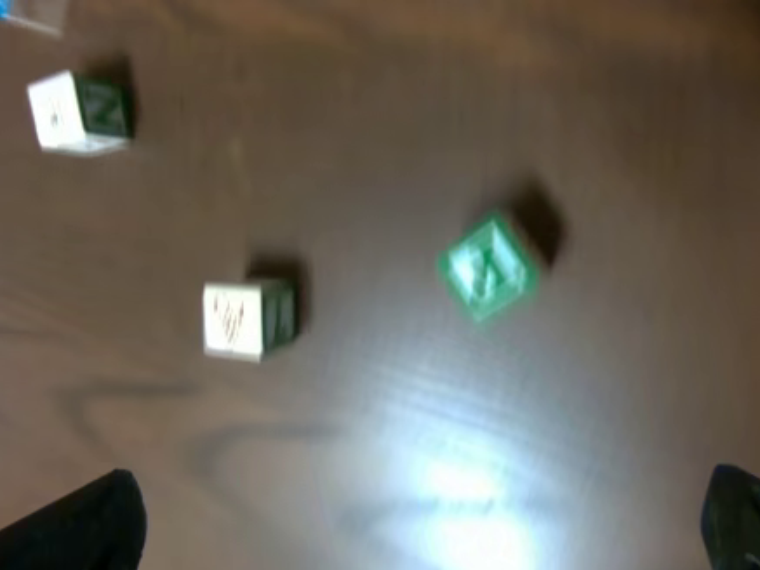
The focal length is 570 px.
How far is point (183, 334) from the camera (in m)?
0.299
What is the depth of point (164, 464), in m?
0.320
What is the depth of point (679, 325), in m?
0.216
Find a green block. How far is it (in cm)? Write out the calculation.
Position in the image: (489, 266)
Opposite edges: (466, 237), (517, 300)
Size in pixels = sqrt((517 - 466)^2 + (300 - 237)^2) = 81 px
Real size ≈ 3.0 cm
Depth = focal length * real size / size in pixels = 570 * 3.0 / 81 = 21.1 cm
